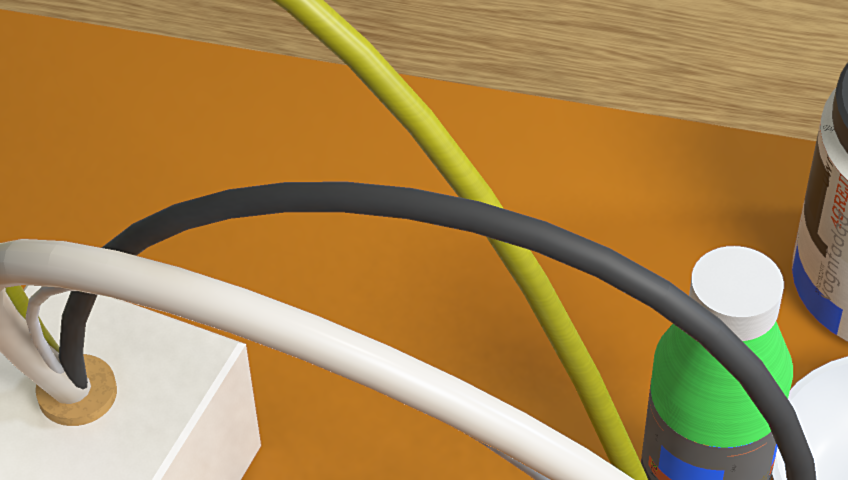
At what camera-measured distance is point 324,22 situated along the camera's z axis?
0.523 meters

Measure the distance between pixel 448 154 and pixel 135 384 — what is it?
210mm

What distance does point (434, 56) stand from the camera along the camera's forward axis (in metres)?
1.794

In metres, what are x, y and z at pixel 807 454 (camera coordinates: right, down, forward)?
(0.110, 0.062, 0.547)

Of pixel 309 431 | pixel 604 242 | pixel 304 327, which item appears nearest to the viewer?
pixel 304 327

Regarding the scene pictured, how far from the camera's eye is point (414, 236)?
0.843 m

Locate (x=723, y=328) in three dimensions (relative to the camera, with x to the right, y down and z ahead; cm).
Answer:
(8.2, 2.4, 51.9)

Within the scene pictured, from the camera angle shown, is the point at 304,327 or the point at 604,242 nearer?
the point at 304,327

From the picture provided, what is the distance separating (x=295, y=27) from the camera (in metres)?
1.823

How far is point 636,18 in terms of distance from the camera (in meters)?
1.822

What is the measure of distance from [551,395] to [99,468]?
0.654 ft

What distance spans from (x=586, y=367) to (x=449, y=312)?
23.0 cm

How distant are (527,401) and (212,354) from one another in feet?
0.469

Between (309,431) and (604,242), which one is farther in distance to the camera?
(604,242)

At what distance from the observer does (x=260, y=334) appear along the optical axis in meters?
0.545

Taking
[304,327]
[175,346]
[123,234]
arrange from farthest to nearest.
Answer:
[175,346]
[123,234]
[304,327]

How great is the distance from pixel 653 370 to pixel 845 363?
0.418 feet

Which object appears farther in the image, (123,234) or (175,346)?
(175,346)

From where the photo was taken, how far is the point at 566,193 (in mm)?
857

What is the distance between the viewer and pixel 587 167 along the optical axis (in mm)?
867

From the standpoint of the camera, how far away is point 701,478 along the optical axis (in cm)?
67.5

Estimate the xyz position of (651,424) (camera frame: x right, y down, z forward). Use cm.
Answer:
(8.1, 6.6, 68.0)
